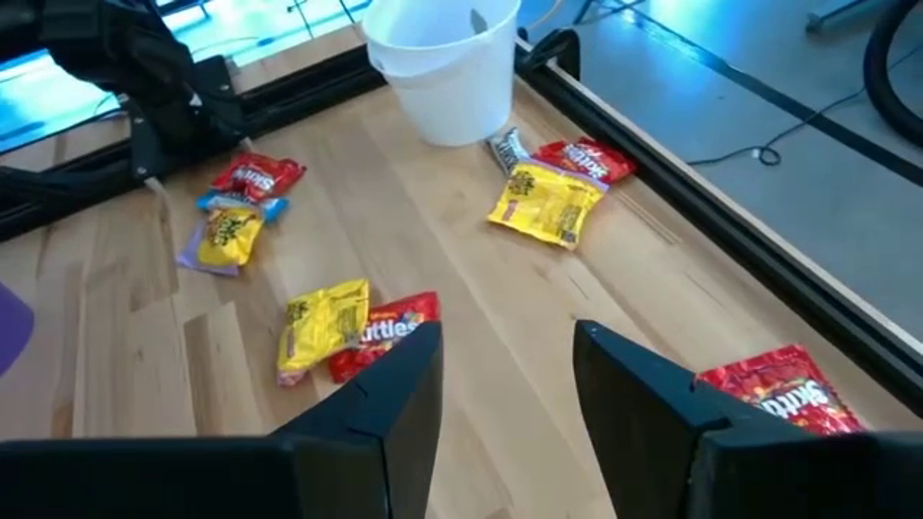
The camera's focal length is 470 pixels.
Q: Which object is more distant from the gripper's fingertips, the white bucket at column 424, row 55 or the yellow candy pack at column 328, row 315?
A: the white bucket
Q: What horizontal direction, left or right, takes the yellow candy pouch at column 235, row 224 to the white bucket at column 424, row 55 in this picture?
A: right
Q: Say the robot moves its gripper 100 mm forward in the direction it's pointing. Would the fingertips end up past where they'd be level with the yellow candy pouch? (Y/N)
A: N
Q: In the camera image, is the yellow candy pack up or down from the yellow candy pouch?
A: down
